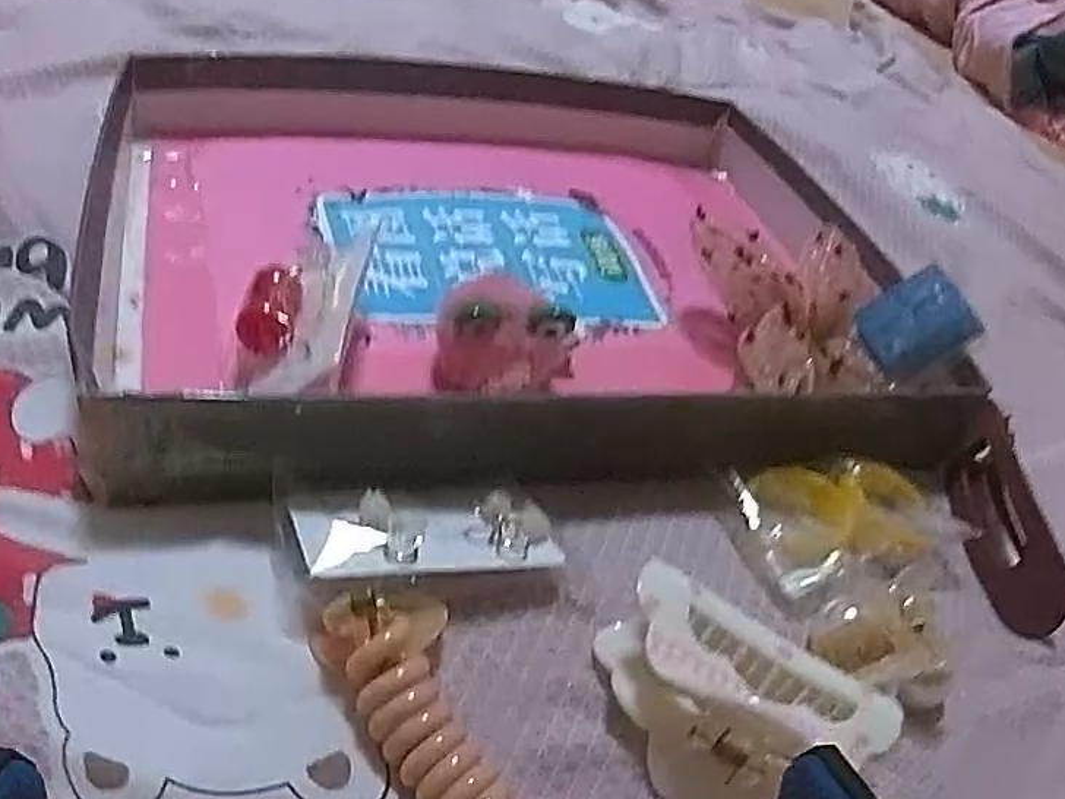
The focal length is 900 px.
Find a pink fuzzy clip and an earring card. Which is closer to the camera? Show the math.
Pink fuzzy clip: pixel (495, 328), depth ≈ 26.0 cm
Earring card: pixel (423, 533), depth ≈ 22.1 cm
Comparison: 22.1 < 26.0
Answer: earring card
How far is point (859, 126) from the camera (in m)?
0.505
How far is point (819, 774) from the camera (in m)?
0.102
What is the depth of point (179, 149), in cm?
36.1
